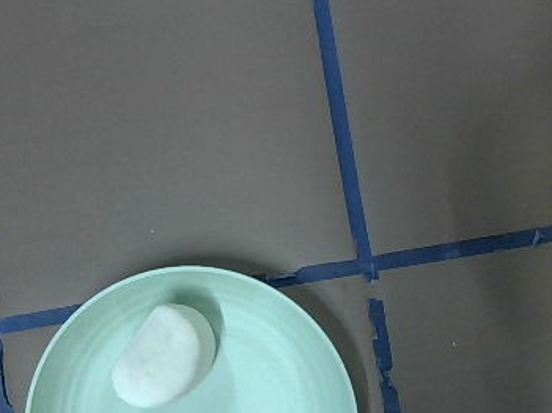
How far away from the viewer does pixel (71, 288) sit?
18.6 in
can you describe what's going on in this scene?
a pale mint green round dish sits on a grey-brown surface, cut off by the bottom of the photo, with a rounded white object inside it. strips of blue tape cross the surface like a grid, and some of the tape looks torn or worn.
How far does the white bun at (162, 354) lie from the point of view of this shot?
16.6 in
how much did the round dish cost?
can't tell from the photo
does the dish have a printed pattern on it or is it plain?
it looks plain
